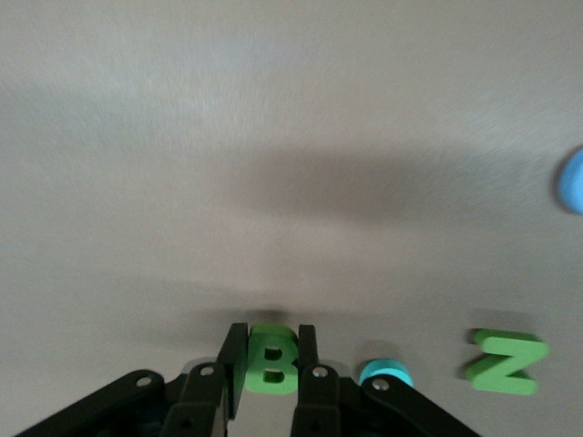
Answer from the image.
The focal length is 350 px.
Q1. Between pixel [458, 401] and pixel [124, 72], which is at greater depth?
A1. Pixel [458, 401].

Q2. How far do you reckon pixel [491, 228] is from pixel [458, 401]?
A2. 9.2cm.

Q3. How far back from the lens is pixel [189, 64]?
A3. 14.5cm.

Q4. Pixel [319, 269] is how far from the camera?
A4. 16.5cm.

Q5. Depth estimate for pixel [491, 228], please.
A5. 15.9cm.

